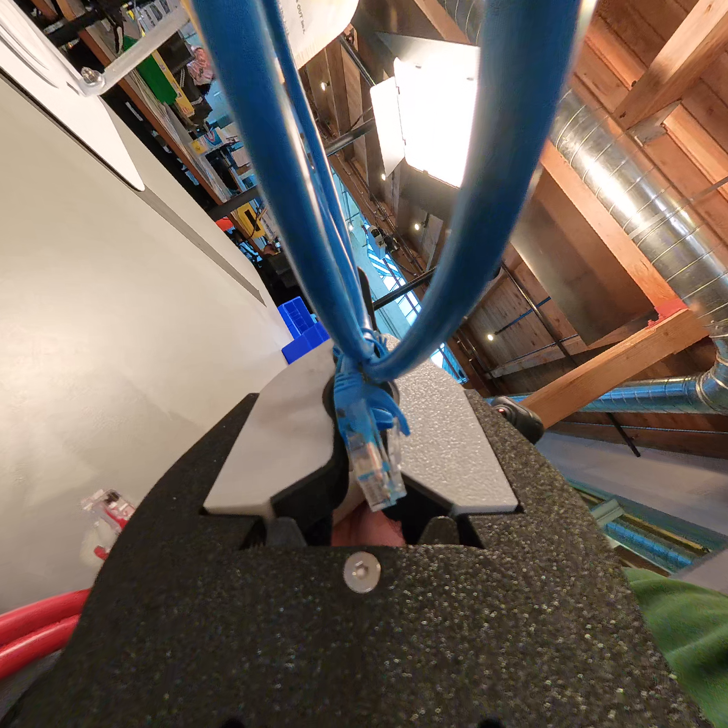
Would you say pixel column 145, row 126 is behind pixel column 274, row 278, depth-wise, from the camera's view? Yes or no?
No.

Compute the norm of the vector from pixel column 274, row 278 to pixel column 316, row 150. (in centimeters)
228 cm.

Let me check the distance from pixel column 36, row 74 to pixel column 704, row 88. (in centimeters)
297 cm.

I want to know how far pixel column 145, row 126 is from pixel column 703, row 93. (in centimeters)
303 cm.

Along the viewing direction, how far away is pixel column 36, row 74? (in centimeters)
25 cm.

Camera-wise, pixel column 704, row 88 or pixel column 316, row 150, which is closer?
Pixel column 316, row 150.

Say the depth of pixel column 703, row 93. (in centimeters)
175 cm.

